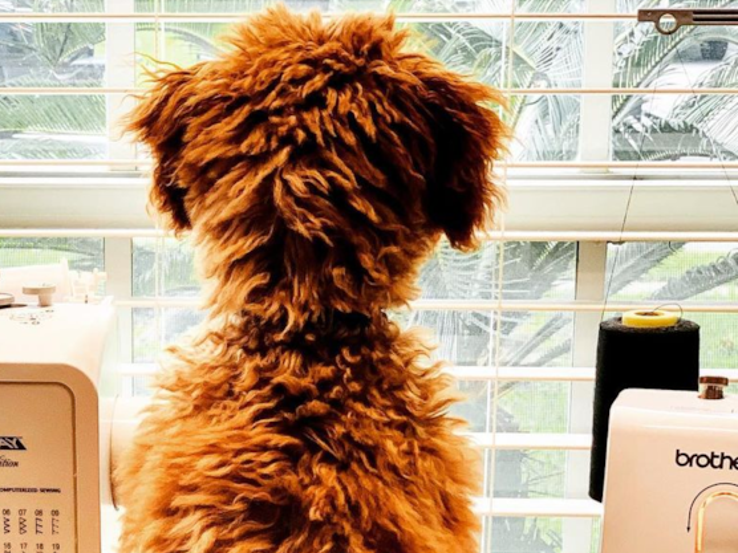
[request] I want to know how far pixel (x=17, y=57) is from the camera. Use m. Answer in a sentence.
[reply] Along the camera's viewing axis, pixel (x=17, y=57) is 1.49 m out.
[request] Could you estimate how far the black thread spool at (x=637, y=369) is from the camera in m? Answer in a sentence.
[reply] The camera depth at the black thread spool at (x=637, y=369) is 1.28 m.
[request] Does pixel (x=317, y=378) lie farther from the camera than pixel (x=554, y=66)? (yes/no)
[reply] No
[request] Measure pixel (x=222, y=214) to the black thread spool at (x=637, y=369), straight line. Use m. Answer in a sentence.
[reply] The estimated distance from the black thread spool at (x=637, y=369) to pixel (x=222, y=214) is 0.35 m.
